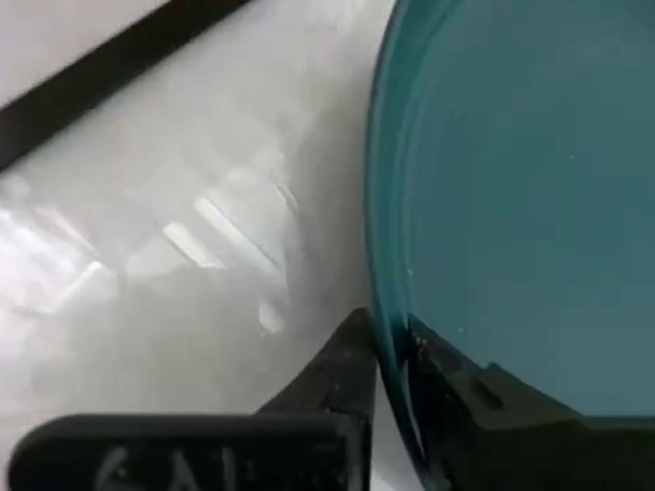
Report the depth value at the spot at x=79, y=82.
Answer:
Approx. 4 in
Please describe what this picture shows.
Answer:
A close-up shows black gripper fingers on either side of the rim of a round teal dish, with a shiny whitish surface and a dark strip beside it.
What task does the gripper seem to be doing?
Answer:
It seems to be gripping a teal dish by its rim, perhaps to pick it up or set it down.
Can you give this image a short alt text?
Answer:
Black gripper holding a teal dish's rim
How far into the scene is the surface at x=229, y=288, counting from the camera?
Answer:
Approx. 4 in
